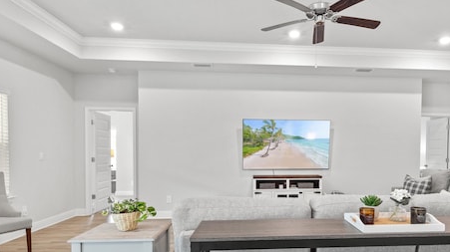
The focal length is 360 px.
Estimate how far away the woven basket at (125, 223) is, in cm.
192.3
